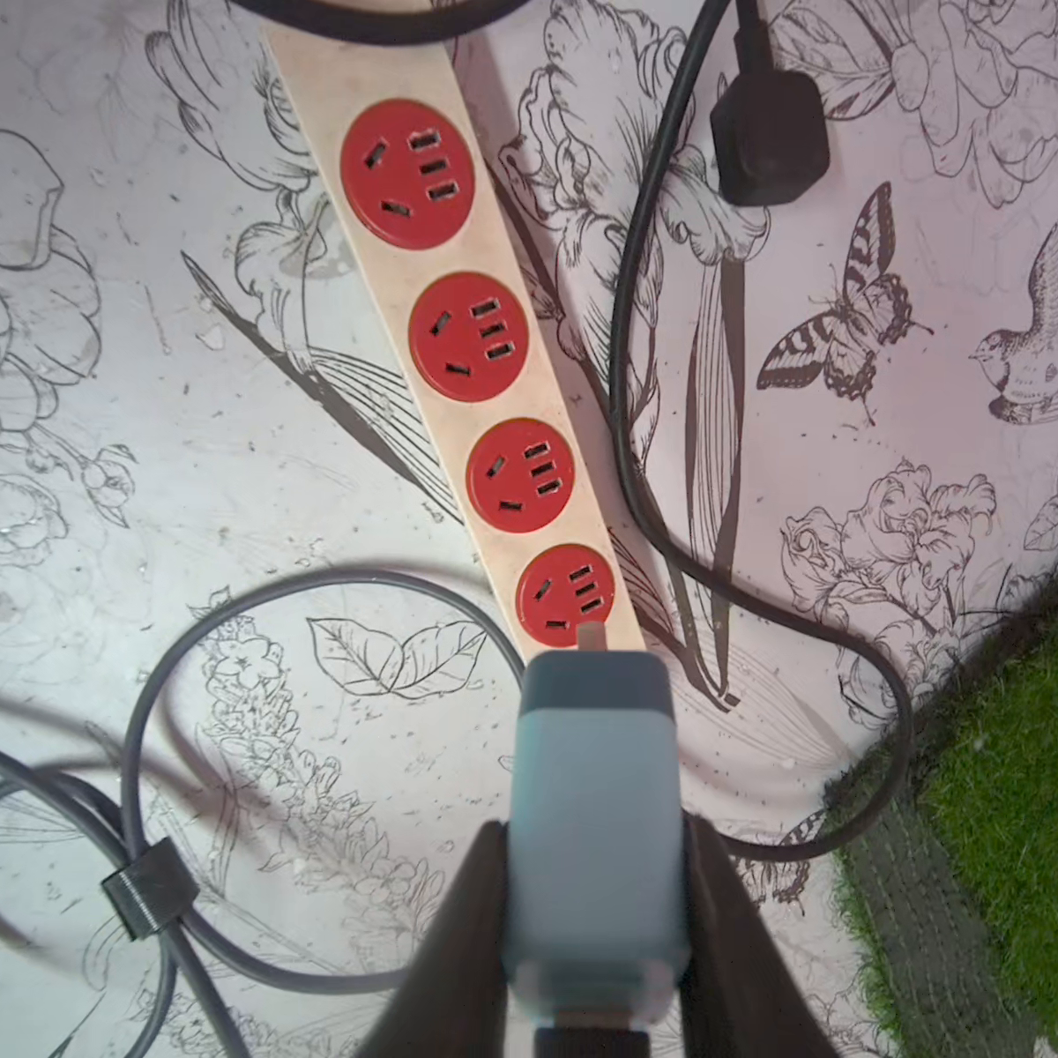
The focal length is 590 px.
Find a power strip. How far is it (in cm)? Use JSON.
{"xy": [376, 100], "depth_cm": 16.5}
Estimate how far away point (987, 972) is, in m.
0.388
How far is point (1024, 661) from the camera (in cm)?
31.8
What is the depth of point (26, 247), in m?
0.171
